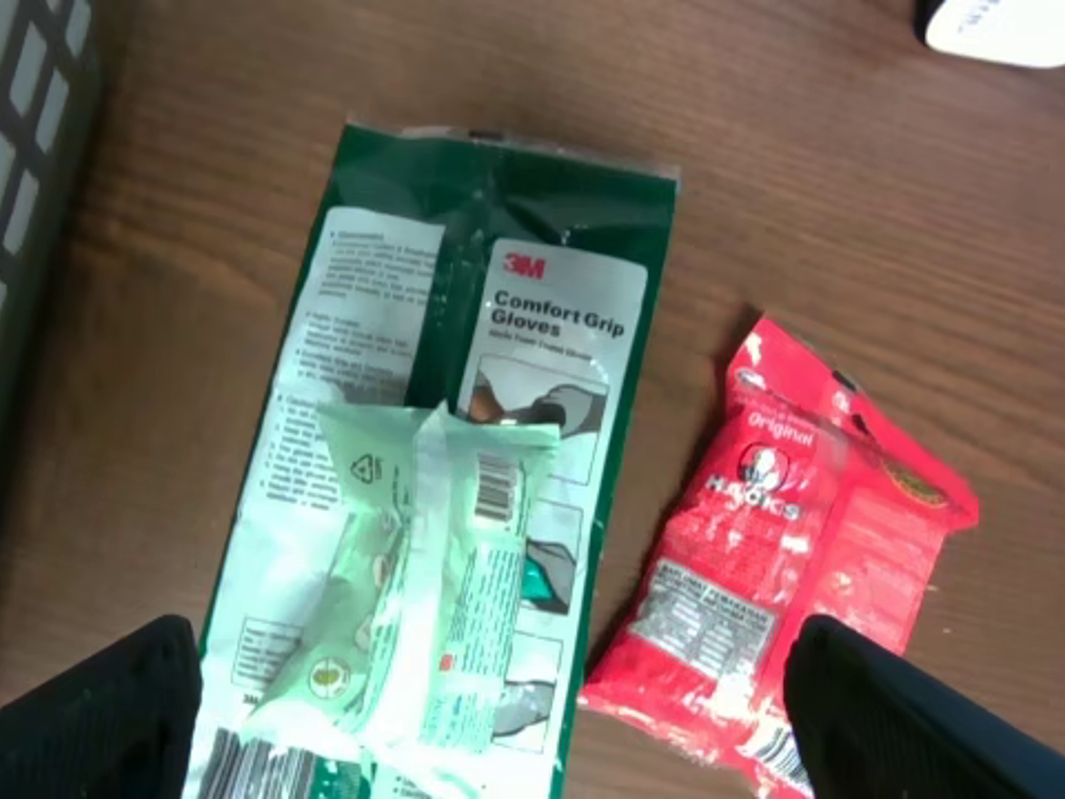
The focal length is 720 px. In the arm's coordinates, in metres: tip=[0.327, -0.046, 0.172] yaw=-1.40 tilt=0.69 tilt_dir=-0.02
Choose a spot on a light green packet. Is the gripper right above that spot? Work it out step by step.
Light green packet: at (384, 689)
Where the gripper would land: (416, 602)
Offset right in the picture ≈ -0.009 m
Offset up in the picture ≈ -0.026 m
Picture right, in the arm's axes = (cos(yaw), sin(yaw)) = (cos(-1.40), sin(-1.40)) = (0.170, -0.985)
Picture up, in the arm's axes = (-sin(yaw), cos(yaw)) = (0.985, 0.170)
Move = offset right × picture right + offset up × picture up = -0.009 × (0.170, -0.985) + (-0.026) × (0.985, 0.170) = (-0.027, 0.004) m
New position = tip + move = (0.327, -0.046) + (-0.027, 0.004) = (0.300, -0.042) m
Length of the move = √((-0.027)² + 0.004²) = 0.027 m
Lined up (within 0.02 m)? 0.027 ≥ 0.02, so no
